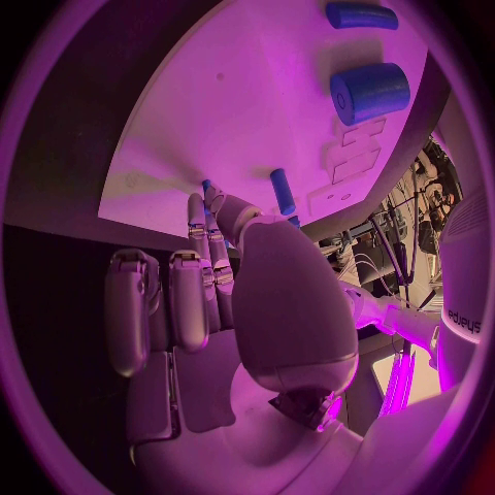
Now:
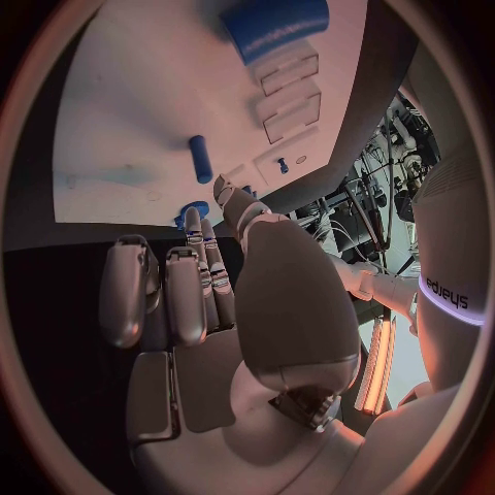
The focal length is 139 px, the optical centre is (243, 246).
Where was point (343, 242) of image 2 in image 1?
[367, 273]
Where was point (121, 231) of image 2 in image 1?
[164, 240]
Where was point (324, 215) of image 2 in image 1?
[347, 245]
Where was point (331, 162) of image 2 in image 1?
[367, 198]
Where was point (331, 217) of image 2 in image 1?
[354, 247]
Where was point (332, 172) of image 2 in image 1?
[365, 206]
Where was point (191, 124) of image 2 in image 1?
[274, 155]
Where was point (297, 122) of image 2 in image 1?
[356, 168]
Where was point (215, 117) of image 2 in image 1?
[295, 153]
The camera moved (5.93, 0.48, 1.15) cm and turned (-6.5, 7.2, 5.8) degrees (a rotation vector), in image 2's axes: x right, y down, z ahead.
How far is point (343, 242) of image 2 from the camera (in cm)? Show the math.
Match in image 1: (367, 273)
Lens distortion: too large to triangulate
Depth by eye ≈ 112.8 cm
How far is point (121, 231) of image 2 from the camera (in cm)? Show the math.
Match in image 1: (164, 240)
Lens distortion: too large to triangulate
Depth by eye ≈ 22.3 cm
